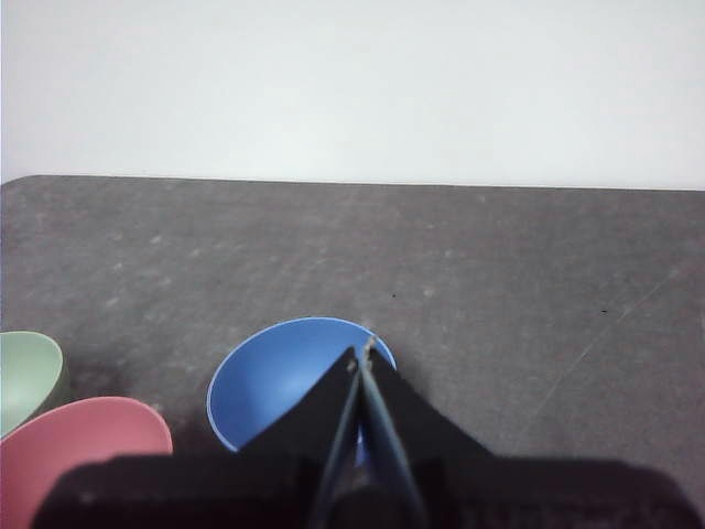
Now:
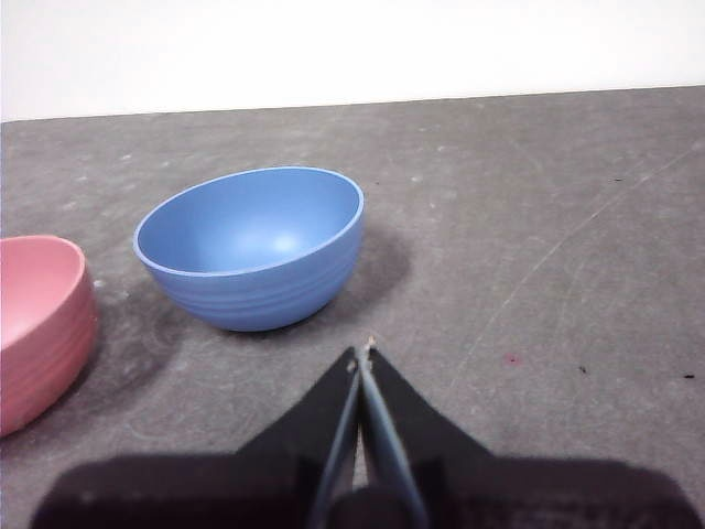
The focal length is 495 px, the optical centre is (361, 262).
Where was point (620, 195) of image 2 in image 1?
[606, 331]
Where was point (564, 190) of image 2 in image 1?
[558, 319]
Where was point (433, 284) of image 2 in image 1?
hidden
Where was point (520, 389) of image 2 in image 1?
out of view
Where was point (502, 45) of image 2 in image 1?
[504, 143]
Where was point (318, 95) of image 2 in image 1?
[332, 173]
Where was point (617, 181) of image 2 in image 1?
[603, 312]
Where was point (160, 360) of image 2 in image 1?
hidden
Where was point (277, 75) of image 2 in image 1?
[293, 153]
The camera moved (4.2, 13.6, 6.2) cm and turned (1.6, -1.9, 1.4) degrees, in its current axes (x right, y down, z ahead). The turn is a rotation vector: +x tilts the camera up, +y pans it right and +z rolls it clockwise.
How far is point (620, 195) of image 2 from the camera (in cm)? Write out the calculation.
Match in image 1: (606, 331)
Lens distortion: small
Corrected for the turn = (606, 331) rotated by (-1.6, 1.9, -1.4) degrees = (630, 340)
Parallax in y = 340 - 195 = 145 px
Pixels from centre = 340 - 262 = 78 px
Depth = (focal length * move down - pixels from centre * move ahead) / parallax = (495 * 13.6 - 78 * 6.2) / 145 = (6732 - 483.6) / 145 = 6248.4 / 145 = 43.1 cm
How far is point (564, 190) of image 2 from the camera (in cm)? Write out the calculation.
Match in image 1: (558, 319)
Lens distortion: small
Corrected for the turn = (558, 319) rotated by (-1.6, 1.9, -1.4) degrees = (580, 329)
Parallax in y = 329 - 190 = 139 px
Pixels from centre = 329 - 262 = 67 px
Depth = (focal length * move down - pixels from centre * move ahead) / parallax = (495 * 13.6 - 67 * 6.2) / 139 = (6732 - 415.4) / 139 = 6316.6 / 139 = 45.4 cm
